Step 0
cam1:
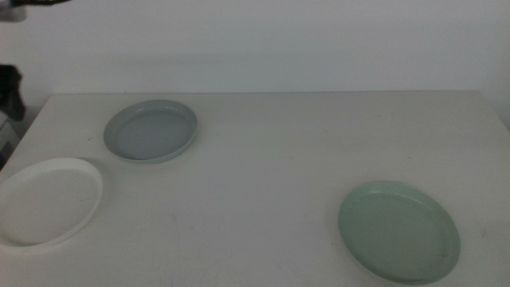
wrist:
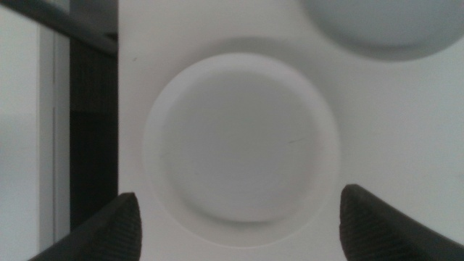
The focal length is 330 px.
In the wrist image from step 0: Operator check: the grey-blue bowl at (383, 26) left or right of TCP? right
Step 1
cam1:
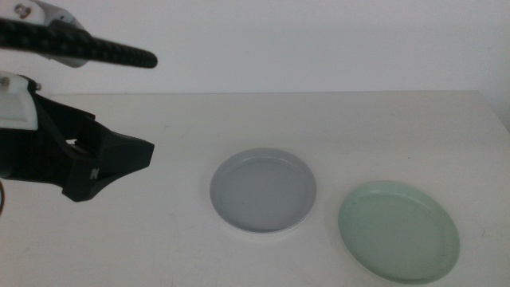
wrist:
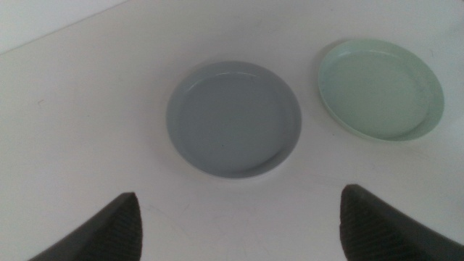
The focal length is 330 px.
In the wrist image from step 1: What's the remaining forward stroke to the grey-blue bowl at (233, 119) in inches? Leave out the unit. 14.3
